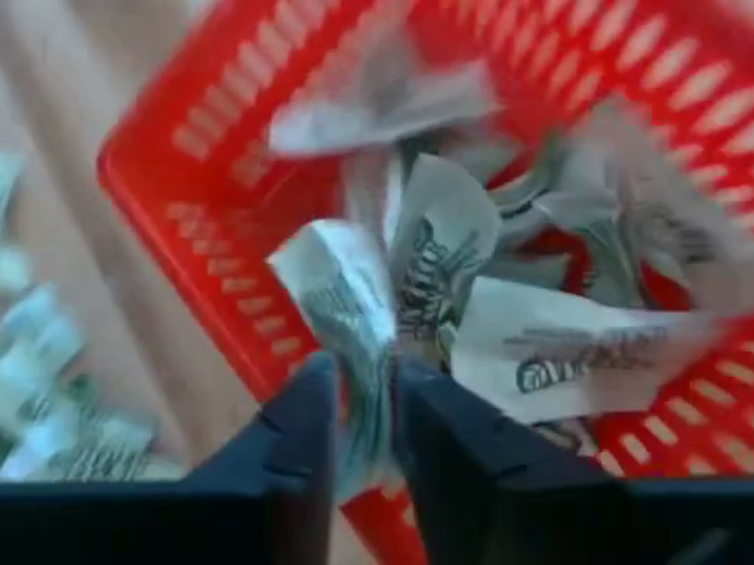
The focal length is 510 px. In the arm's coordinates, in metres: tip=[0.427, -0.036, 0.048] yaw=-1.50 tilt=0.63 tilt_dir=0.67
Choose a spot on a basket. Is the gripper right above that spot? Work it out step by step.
Basket: pixel (549, 267)
Going straight down, the gripper lands at: (421, 367)
Error right in the picture ~ 0.037 m
Error up in the picture ~ 0.028 m
Picture right, in the arm's axes = (cos(yaw), sin(yaw)) = (cos(-1.50), sin(-1.50)) = (0.071, -0.997)
Picture up, in the arm's axes = (-sin(yaw), cos(yaw)) = (0.997, 0.071)
Move = error right * picture right + error up * picture up = 0.037 * (0.071, -0.997) + 0.028 * (0.997, 0.071) = (0.031, -0.035) m
Target = tip + move = (0.427, -0.036) + (0.031, -0.035) = (0.458, -0.071) m
Distance to move = sqrt(0.031**2 + (-0.035)**2) = 0.047 m
Lined up (within 0.02 m)? 0.047 >= 0.02, so no
